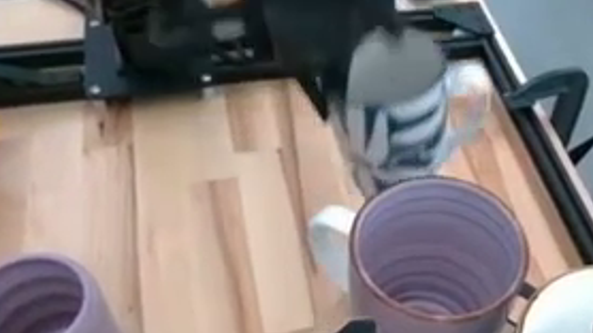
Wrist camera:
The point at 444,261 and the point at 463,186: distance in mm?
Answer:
46
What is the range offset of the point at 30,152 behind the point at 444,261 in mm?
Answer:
349
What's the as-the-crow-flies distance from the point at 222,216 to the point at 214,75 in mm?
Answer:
181
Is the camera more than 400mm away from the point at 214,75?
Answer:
yes
